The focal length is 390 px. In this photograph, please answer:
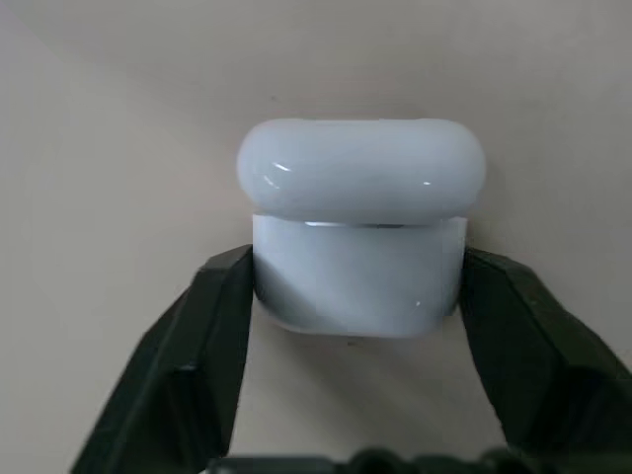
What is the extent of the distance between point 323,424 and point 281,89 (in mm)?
83

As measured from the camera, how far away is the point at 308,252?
8.4cm

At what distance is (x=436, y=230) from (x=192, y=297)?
0.165 feet

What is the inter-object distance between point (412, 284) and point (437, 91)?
46 mm

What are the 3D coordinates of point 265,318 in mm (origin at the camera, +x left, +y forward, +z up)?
(13, 95, -19)

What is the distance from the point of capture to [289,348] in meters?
0.094

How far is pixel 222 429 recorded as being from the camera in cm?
6.9

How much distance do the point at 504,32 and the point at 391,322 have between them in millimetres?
74

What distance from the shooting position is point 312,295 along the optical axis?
0.277ft

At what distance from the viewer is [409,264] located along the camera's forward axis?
0.082m

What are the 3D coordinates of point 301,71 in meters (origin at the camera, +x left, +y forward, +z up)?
(0.004, 0.095, 0.041)

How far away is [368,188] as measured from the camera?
0.073 m

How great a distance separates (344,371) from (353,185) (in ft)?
0.156

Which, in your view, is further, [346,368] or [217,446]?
[346,368]

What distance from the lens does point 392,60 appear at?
0.305 ft

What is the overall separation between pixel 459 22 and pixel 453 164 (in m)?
0.046

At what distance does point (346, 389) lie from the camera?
0.312 feet

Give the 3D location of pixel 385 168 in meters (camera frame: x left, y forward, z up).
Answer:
(-0.013, 0.072, 0.013)

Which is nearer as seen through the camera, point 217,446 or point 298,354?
point 217,446

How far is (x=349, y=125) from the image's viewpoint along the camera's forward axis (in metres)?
0.074
